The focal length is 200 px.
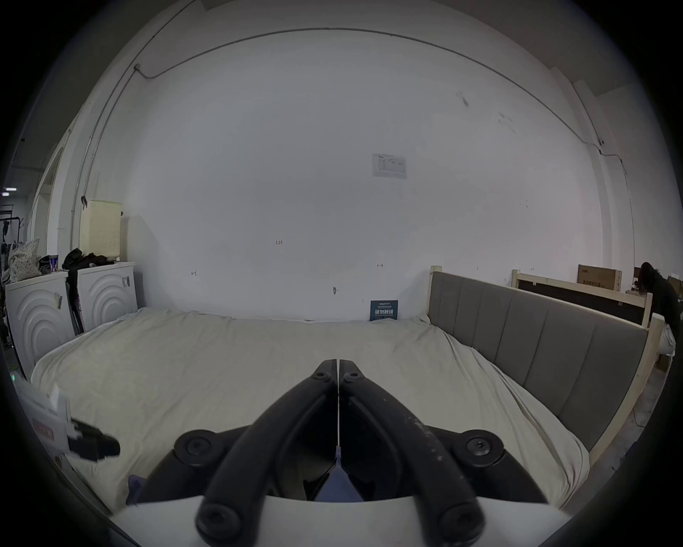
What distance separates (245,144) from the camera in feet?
3.532

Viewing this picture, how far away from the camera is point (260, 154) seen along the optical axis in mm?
1093

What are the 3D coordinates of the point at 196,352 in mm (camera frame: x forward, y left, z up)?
(638, 587, -315)

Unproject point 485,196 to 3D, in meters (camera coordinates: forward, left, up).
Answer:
(1.181, -1.062, 0.576)

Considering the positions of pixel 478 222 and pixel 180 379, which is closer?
pixel 180 379

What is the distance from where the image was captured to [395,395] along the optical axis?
49.7cm

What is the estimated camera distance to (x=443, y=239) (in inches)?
47.43

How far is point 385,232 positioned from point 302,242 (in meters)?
0.503

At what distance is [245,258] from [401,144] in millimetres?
1254

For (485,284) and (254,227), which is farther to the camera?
(254,227)

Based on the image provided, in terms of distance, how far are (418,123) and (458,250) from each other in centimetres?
94.7

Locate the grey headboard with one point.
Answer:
(535,333)

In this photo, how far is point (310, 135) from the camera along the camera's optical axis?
1.093 meters

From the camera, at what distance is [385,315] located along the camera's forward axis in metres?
1.237

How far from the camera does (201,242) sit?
1139 millimetres

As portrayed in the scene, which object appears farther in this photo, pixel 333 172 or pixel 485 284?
pixel 333 172

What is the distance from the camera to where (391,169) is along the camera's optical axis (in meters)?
1.143

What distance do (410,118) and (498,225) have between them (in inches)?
40.04
